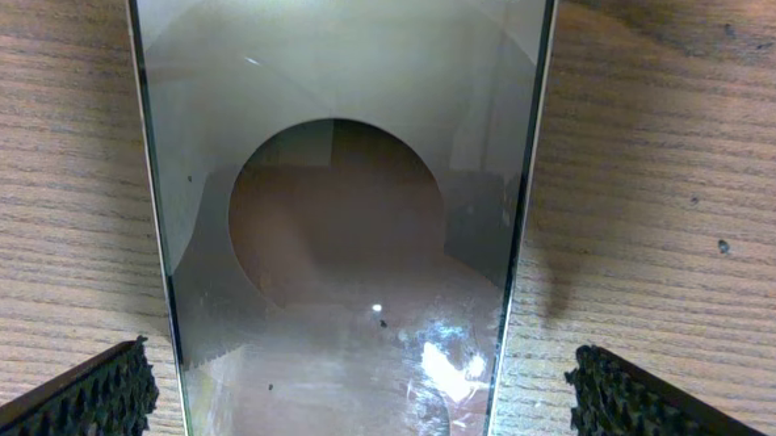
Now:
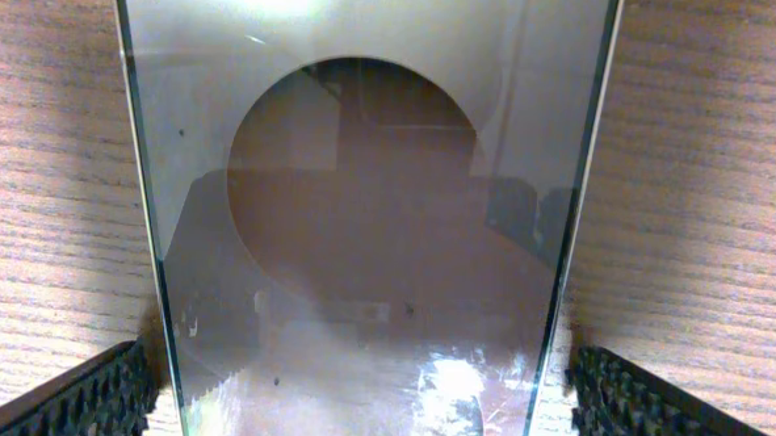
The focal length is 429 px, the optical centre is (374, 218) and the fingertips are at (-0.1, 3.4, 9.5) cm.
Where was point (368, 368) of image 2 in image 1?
[350, 374]
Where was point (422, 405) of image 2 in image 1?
[396, 404]
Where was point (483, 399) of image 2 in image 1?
[449, 399]
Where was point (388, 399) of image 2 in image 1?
[367, 400]
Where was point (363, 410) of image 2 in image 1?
[346, 410]
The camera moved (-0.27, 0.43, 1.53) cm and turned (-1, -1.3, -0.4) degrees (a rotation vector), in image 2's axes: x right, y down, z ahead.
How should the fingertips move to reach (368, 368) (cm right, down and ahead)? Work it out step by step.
Match in image 1: (350, 374)
Lens distortion: small
Without the rotation = (350, 374) rotated by (1, 1.3, 0.4) degrees = (359, 365)
Shift in x = 359 - 368 = -9 px, too small to triangulate
Estimated depth ~ 9.2 cm
Right of the camera = (x - centre x) * depth / focal length = (368 - 374) * 9.2 / 429 = -0.1 cm
Down from the camera = (y - centre y) * depth / focal length = (368 - 218) * 9.2 / 429 = 3.2 cm
From the fingertips = (right, down, depth) - fingertips = (-0.1, 3.2, 9.2) - (-0.1, 3.4, 9.5) = (0.0, -0.2, -0.3) cm
Between the fingers? yes
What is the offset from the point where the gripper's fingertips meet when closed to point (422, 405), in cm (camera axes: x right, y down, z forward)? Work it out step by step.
Match in image 1: (396, 404)
Lens distortion: small
Without the rotation = (396, 404) rotated by (1, 1.3, 0.4) degrees = (404, 396)
Shift in x = 404 - 422 = -18 px
Pixels from centre = 404 - 374 = 30 px
Depth = (focal length * move right - pixels from centre * move ahead) / shift = (429 * (-0.27) - 30 * 1.53) / (-18) = (-115.83 - 45.9) / (-18) = -161.73 / (-18) = 9.0 cm
Right of the camera = (x - centre x) * depth / focal length = (422 - 374) * 9.0 / 429 = 1.0 cm
Down from the camera = (y - centre y) * depth / focal length = (405 - 218) * 9.0 / 429 = 3.9 cm
From the fingertips = (right, down, depth) - fingertips = (1.0, 3.9, 9.0) - (-0.1, 3.4, 9.5) = (1.1, 0.5, -0.5) cm
Between the fingers? yes
